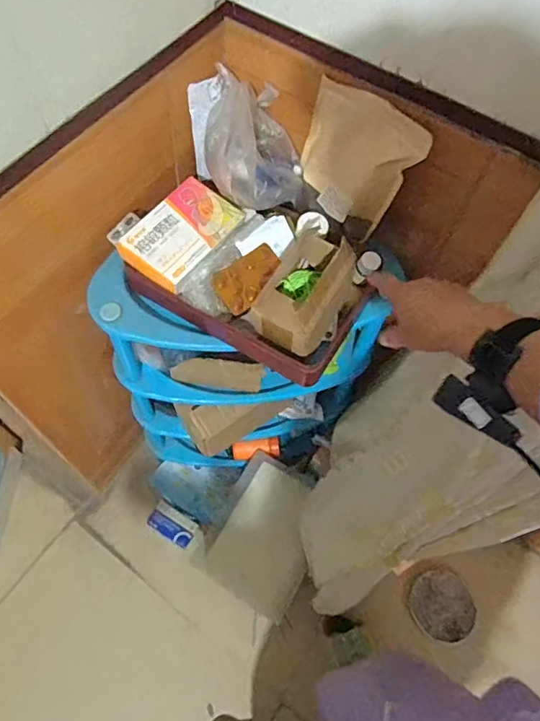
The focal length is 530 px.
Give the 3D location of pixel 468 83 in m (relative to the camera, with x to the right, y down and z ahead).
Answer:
(0.372, -0.521, 0.972)

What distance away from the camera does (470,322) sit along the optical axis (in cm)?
45.7

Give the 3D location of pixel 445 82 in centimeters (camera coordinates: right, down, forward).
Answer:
(33.7, -53.5, 99.4)

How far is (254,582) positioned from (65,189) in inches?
34.36

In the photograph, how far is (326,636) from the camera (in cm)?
116.5

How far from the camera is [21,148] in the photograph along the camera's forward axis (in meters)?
0.525

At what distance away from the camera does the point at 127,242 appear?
2.264 ft

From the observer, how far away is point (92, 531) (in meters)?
1.235

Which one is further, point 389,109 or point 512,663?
point 512,663

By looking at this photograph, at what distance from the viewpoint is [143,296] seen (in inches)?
29.28

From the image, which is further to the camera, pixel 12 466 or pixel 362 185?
pixel 12 466

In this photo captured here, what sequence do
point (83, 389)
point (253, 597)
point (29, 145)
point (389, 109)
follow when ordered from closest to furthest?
point (29, 145), point (389, 109), point (83, 389), point (253, 597)

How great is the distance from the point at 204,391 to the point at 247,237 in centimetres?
30.2

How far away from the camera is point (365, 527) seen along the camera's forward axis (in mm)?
989

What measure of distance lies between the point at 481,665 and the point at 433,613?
124 millimetres

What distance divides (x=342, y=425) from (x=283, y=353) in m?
0.457

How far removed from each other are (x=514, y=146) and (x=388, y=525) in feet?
2.096

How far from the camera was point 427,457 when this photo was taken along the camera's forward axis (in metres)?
0.851

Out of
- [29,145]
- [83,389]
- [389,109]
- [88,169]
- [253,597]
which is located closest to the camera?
[29,145]

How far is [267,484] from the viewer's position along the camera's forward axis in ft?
3.946

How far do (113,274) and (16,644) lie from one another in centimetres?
89.0

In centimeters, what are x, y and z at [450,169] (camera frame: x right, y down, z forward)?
(23.6, -25.0, 68.4)

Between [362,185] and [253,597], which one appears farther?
[253,597]
